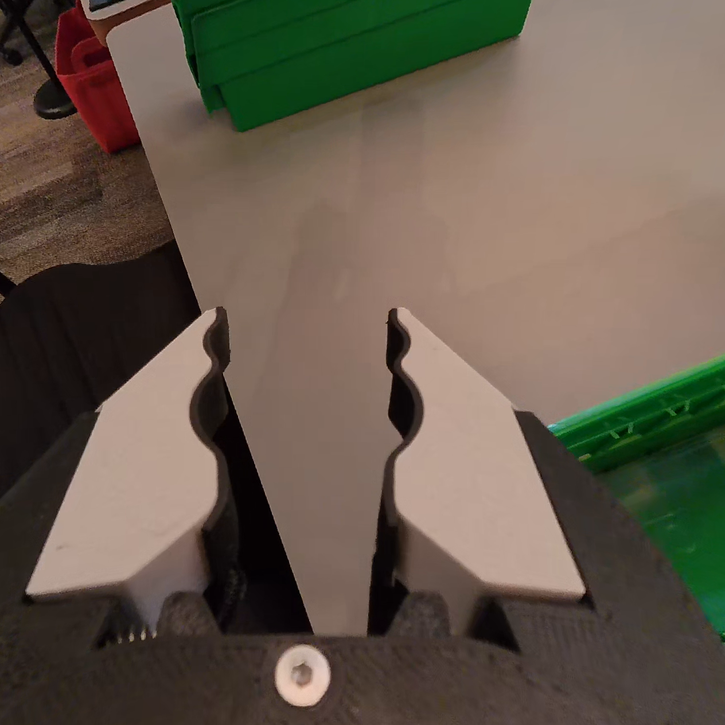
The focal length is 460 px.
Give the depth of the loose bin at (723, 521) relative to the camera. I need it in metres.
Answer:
Its depth is about 0.242 metres.
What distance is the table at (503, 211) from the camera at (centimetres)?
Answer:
I'd estimate 34.0 centimetres.
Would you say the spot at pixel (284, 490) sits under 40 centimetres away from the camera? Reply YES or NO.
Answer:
YES
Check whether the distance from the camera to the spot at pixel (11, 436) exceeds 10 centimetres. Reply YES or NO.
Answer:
YES
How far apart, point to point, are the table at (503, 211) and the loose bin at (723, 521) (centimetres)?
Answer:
About 21.8 centimetres, straight-line.
